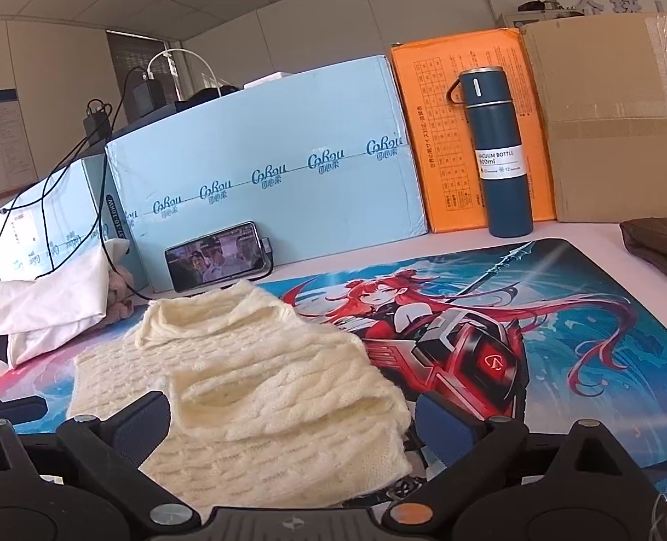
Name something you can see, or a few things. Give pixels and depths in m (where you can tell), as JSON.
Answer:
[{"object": "cream cable-knit sweater", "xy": [249, 388]}, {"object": "blue vacuum bottle", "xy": [501, 153], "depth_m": 0.481}, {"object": "printed desk mat", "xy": [551, 372], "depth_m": 0.228}, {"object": "cardboard box", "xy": [633, 115]}, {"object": "phone", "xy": [217, 257], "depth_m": 0.624}]

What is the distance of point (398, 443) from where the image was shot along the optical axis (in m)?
0.178

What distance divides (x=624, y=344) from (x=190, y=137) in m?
0.608

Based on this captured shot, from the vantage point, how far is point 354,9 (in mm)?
3610

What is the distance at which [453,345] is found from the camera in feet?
0.954

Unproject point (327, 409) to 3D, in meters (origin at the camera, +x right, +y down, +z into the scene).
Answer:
(-0.003, 0.075, 0.212)

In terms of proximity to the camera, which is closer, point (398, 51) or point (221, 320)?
point (221, 320)

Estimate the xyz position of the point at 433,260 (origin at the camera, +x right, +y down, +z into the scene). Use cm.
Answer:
(12.2, -1.3, 49.0)

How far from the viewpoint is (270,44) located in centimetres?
388.8

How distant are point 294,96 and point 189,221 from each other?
10.10 inches

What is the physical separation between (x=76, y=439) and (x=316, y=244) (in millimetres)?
562

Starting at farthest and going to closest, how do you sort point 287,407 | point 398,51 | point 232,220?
point 232,220, point 398,51, point 287,407

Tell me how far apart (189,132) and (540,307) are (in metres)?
0.537

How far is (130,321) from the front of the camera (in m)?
0.539

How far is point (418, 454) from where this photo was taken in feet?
0.630

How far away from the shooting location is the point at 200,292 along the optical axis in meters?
0.616

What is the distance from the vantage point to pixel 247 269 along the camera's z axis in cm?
62.2

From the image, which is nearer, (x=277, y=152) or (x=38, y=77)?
(x=277, y=152)
